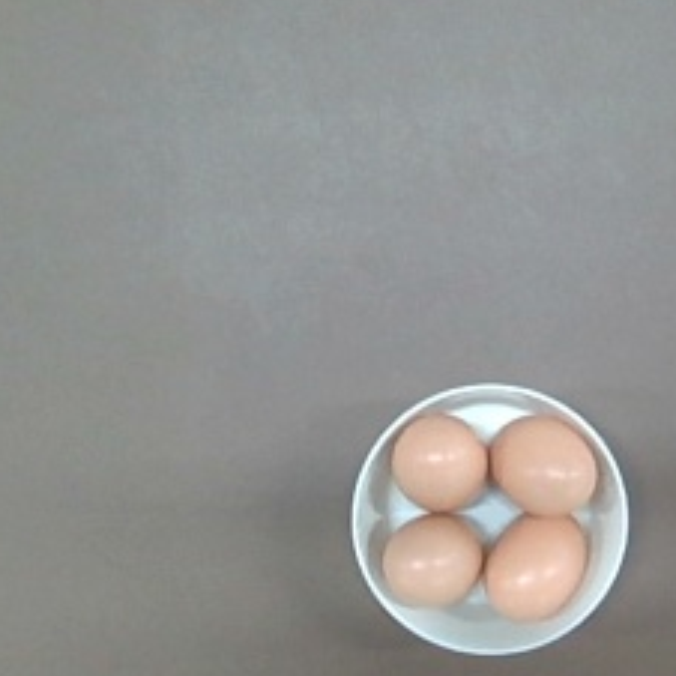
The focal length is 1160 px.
If someone assumed the bowl @ x=468, y=629 was exactly as large as the orange-brown egg @ x=435, y=557, would they overestimate or underestimate the size of the bowl @ x=468, y=629? underestimate
In a smallest-to-largest lineup, would putting the bowl @ x=468, y=629 before the orange-brown egg @ x=435, y=557 be a mistake? yes
